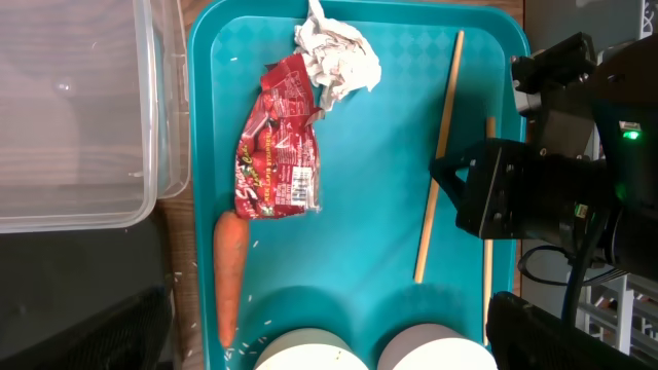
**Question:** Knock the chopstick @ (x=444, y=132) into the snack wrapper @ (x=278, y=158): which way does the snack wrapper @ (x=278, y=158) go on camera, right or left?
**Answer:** left

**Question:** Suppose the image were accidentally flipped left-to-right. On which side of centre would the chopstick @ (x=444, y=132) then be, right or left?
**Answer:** left

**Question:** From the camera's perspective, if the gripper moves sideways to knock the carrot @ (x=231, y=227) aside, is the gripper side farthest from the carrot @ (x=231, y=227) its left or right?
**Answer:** right

